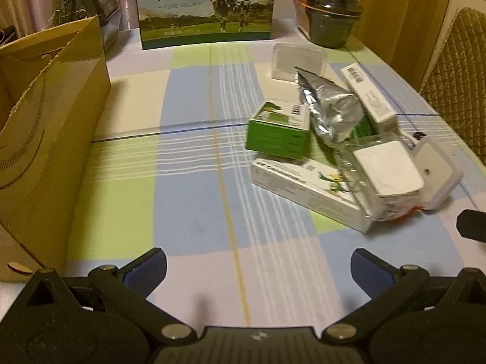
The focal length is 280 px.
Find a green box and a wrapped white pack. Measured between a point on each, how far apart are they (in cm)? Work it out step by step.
Green box: pixel (277, 128), depth ≈ 25.0 cm
Wrapped white pack: pixel (388, 170), depth ≈ 22.9 cm
Gap in the image plane ≈ 10.3 cm
Depth gap = 25.0 - 22.9 = 2.1 cm
Distance = √(gap in the image plane² + depth gap²) = √(10.3² + 2.1²) = 10.5 cm
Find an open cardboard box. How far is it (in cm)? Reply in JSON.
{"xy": [34, 153], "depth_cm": 17.1}
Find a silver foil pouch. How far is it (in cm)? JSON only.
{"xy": [331, 108], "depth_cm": 32.8}
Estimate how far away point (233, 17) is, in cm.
49.2
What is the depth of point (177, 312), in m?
0.191
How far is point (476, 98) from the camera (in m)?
0.640
